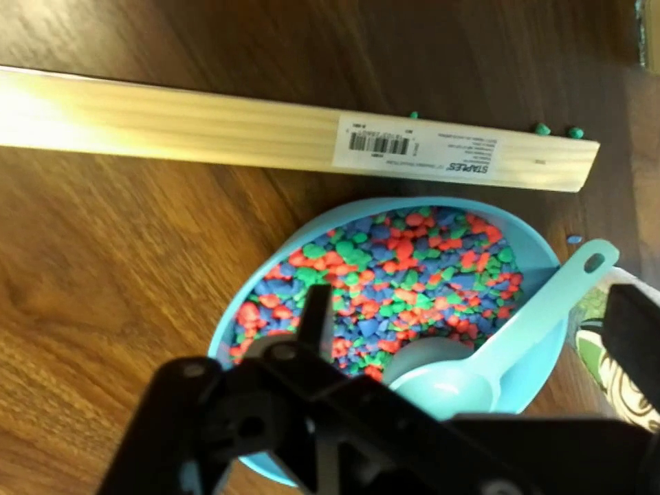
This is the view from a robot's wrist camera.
additional distance point x=31, y=413 beyond the teal measuring spoon @ x=528, y=329: 53mm
distance from camera to point x=428, y=328: 269mm
